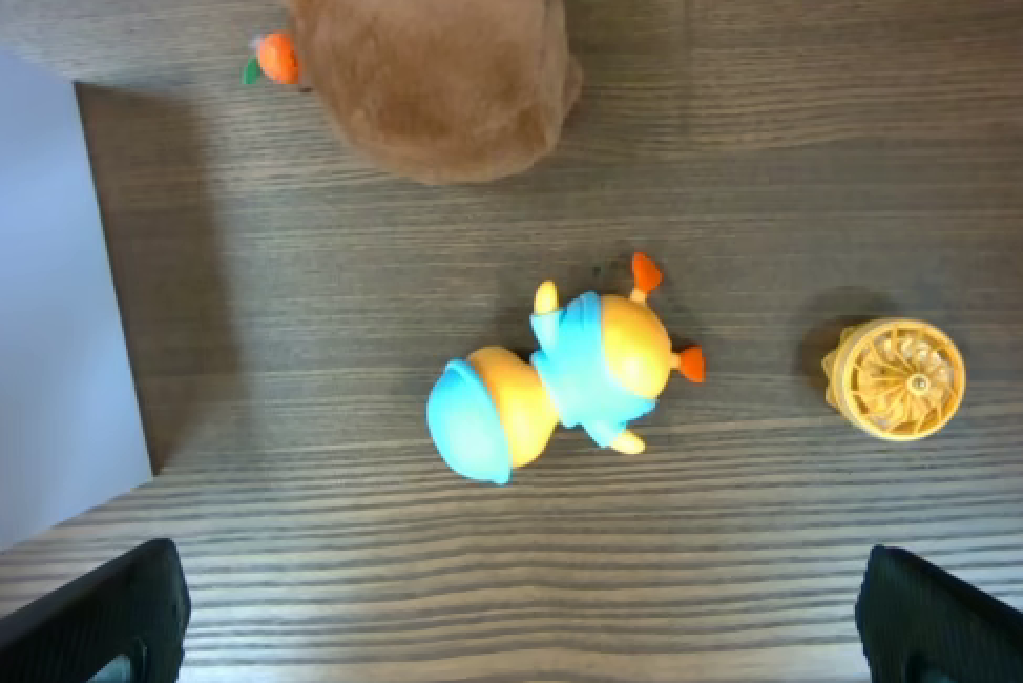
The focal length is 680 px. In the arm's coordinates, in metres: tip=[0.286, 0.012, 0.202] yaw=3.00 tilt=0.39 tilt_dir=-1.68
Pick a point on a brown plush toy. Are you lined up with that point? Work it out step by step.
Brown plush toy: pixel (437, 66)
Where the gripper would land: (535, 395)
Offset right in the picture ~ -0.031 m
Offset up in the picture ~ 0.113 m
Picture right, in the arm's axes = (cos(yaw), sin(yaw)) = (cos(3.00), sin(3.00)) = (-0.990, 0.141)
Picture up, in the arm's axes = (-sin(yaw), cos(yaw)) = (-0.141, -0.990)
Move = offset right * picture right + offset up * picture up = -0.031 * (-0.990, 0.141) + 0.113 * (-0.141, -0.990) = (0.015, -0.116) m
Goal = tip + move = (0.286, 0.012) + (0.015, -0.116) = (0.301, -0.104) m
Distance to move = sqrt(0.015**2 + (-0.116)**2) = 0.117 m
Lined up (within 0.02 m)? 0.117 >= 0.02, so no
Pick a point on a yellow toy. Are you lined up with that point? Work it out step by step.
Yellow toy: pixel (895, 373)
Where the gripper would land: (535, 395)
Offset right in the picture ~ 0.147 m
Offset up in the picture ~ 0.009 m
Picture right, in the arm's axes = (cos(yaw), sin(yaw)) = (cos(3.00), sin(3.00)) = (-0.990, 0.141)
Picture up, in the arm's axes = (-sin(yaw), cos(yaw)) = (-0.141, -0.990)
Move = offset right * picture right + offset up * picture up = 0.147 * (-0.990, 0.141) + 0.009 * (-0.141, -0.990) = (-0.147, 0.012) m
Goal = tip + move = (0.286, 0.012) + (-0.147, 0.012) = (0.139, 0.024) m
Distance to move = sqrt((-0.147)**2 + 0.012**2) = 0.147 m
Lined up (within 0.02 m)? 0.147 >= 0.02, so no
